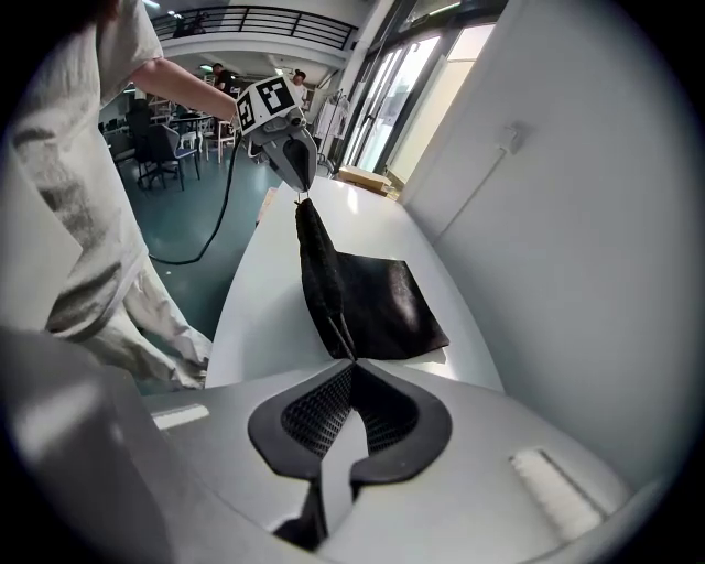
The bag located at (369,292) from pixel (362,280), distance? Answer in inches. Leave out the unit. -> 1.2
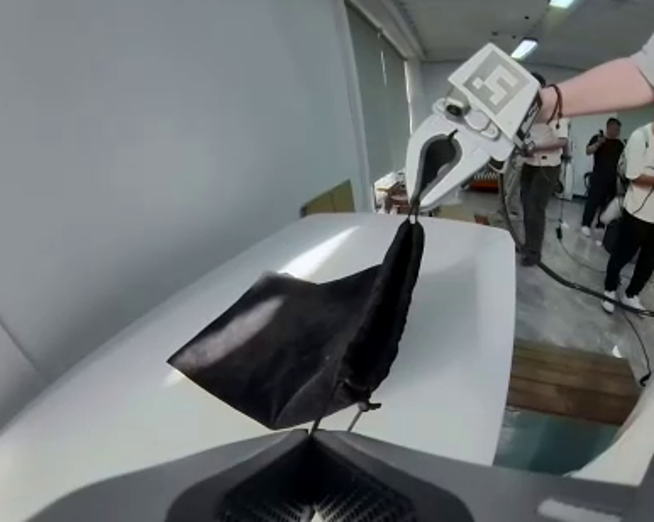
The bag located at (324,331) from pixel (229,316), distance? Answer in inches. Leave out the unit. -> 6.5
